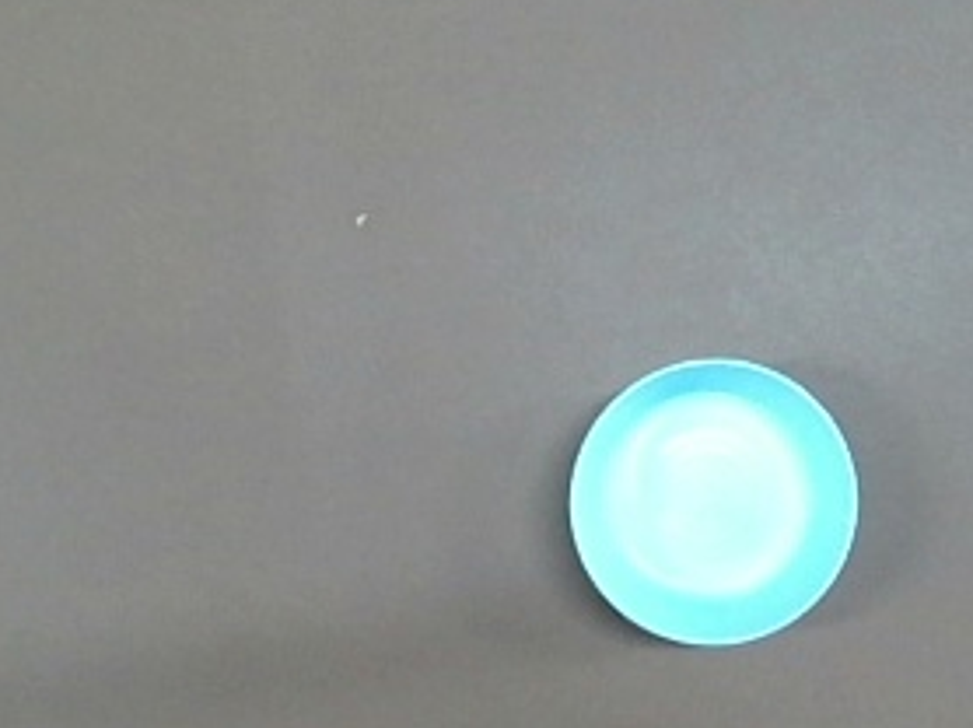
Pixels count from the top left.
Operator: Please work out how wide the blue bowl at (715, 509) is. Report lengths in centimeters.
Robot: 12.3 centimeters.
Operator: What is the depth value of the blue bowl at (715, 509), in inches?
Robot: 23.3 inches.
